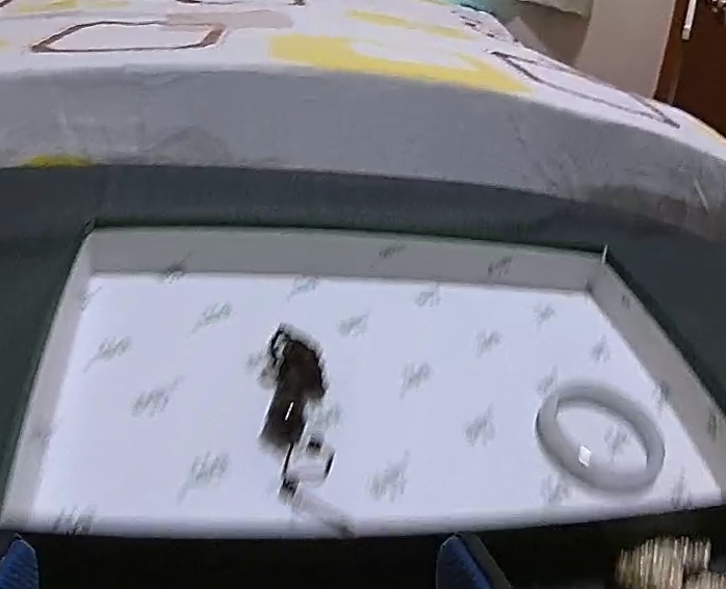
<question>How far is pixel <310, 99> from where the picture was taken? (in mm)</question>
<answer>Roughly 550 millimeters</answer>
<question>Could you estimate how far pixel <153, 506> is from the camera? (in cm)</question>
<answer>Roughly 21.7 centimeters</answer>
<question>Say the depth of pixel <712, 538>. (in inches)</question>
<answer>Roughly 9.5 inches</answer>
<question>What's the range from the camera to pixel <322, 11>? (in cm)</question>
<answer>Roughly 94.4 centimeters</answer>
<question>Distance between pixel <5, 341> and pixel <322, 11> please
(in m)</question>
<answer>Roughly 0.819 meters</answer>
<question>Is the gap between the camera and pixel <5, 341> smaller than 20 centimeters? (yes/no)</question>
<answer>No</answer>
